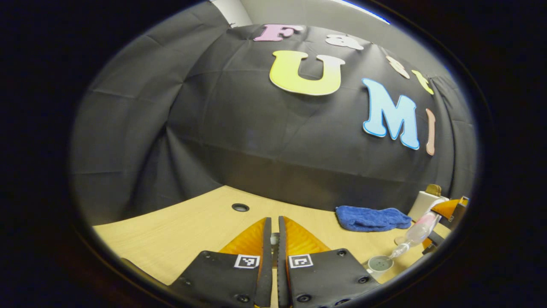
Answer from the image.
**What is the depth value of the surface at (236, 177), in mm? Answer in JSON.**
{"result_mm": 577}

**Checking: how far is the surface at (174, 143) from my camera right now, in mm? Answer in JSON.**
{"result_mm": 546}

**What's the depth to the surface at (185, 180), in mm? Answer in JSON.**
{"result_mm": 553}

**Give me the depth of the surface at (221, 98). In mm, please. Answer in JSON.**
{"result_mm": 543}

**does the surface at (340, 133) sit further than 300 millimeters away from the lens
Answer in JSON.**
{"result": true}

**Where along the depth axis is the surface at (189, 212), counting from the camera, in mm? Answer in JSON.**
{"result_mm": 280}

